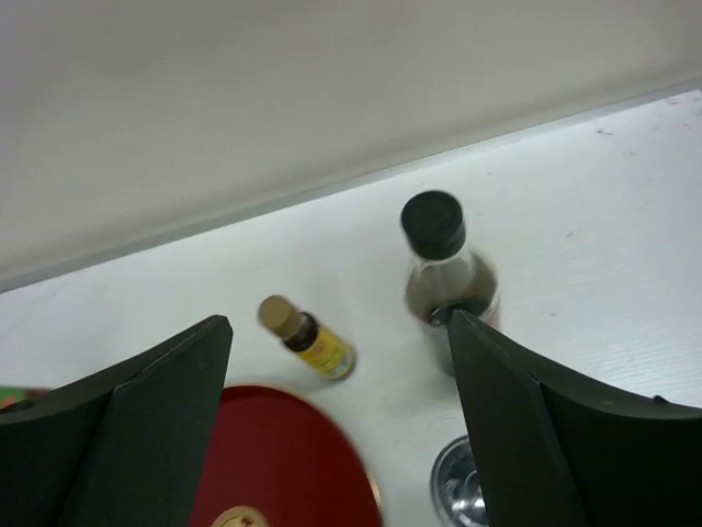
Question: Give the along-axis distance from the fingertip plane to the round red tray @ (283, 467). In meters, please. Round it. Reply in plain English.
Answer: Counting only the direction the gripper points, the round red tray @ (283, 467) is ahead of the jaw tips by 0.04 meters.

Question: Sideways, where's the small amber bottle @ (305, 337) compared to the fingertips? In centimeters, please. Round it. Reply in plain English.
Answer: The lateral move that lines the hand up with the small amber bottle @ (305, 337) is 3 centimeters to the left.

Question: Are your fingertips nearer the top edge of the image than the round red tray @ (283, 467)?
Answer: Yes.

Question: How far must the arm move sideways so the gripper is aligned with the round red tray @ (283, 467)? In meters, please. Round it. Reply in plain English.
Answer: The left/right displacement of the round red tray @ (283, 467) relative to the tool tip is 0.06 meters to the left.

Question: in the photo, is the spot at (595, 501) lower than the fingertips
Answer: Yes.

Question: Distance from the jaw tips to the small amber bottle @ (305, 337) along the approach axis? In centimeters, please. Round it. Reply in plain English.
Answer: Projected onto the approach axis, the distance from the fingertips to the small amber bottle @ (305, 337) comes to 10 centimeters.

